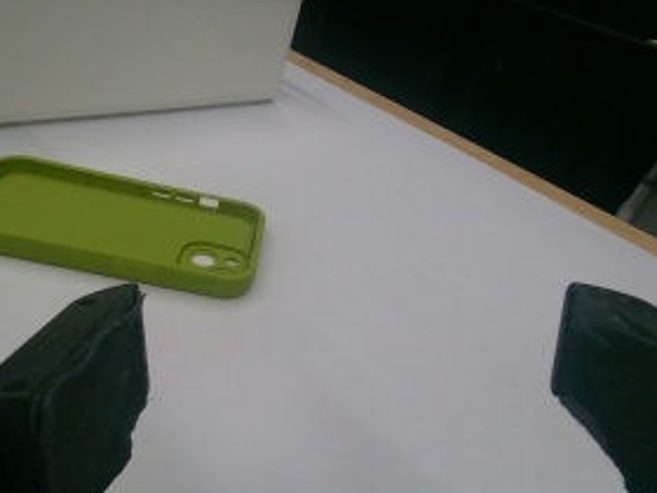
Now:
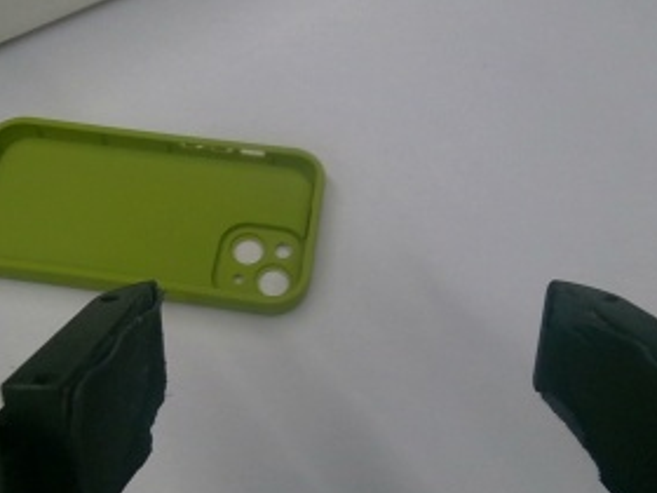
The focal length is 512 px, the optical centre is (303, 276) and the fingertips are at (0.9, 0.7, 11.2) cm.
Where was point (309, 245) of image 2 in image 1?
[253, 258]
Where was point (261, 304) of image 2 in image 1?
[216, 281]
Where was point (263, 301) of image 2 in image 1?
[217, 276]
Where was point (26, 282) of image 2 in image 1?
[10, 256]
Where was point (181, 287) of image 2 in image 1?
[149, 261]
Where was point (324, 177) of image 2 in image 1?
[265, 221]
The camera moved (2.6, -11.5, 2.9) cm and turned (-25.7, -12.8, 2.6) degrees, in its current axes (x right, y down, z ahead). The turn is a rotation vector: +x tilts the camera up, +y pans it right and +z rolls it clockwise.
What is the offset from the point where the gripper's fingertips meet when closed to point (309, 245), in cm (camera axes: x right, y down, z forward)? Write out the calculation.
Same point in image 1: (253, 258)
Lens distortion: small
With the camera's turn undone = (253, 258) rotated by (25.7, 12.8, -2.6) degrees = (364, 6)
Shift in y = 6 - 245 = -239 px
Pixels from centre = 6 - 276 = -270 px
Depth = (focal length * move down - pixels from centre * move ahead) / shift = (512 * (-11.5) - (-270) * 2.9) / (-239) = (-5888 - (-783)) / (-239) = -5105 / (-239) = 21.4 cm
Right of the camera = (x - centre x) * depth / focal length = (309 - 303) * 21.4 / 512 = 0.3 cm
Down from the camera = (y - centre y) * depth / focal length = (245 - 276) * 21.4 / 512 = -1.3 cm
From the fingertips = (right, down, depth) - fingertips = (0.3, -1.3, 21.4) - (0.9, 0.7, 11.2) = (-0.6, -2.0, 10.2) cm
Would closing now pinch that exact spot? no
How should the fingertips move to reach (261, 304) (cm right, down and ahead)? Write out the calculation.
Same point in image 1: (216, 281)
Lens distortion: small
With the camera's turn undone = (216, 281) rotated by (25.7, 12.8, -2.6) degrees = (325, 38)
Shift in y = 38 - 304 = -266 px
Pixels from centre = 38 - 276 = -238 px
Depth = (focal length * move down - pixels from centre * move ahead) / shift = (512 * (-11.5) - (-238) * 2.9) / (-266) = (-5888 - (-690.2)) / (-266) = -5197.8 / (-266) = 19.5 cm
Right of the camera = (x - centre x) * depth / focal length = (261 - 303) * 19.5 / 512 = -1.6 cm
Down from the camera = (y - centre y) * depth / focal length = (304 - 276) * 19.5 / 512 = 1.1 cm
From the fingertips = (right, down, depth) - fingertips = (-1.6, 1.1, 19.5) - (0.9, 0.7, 11.2) = (-2.5, 0.4, 8.3) cm
Would closing now pinch that exact spot? no
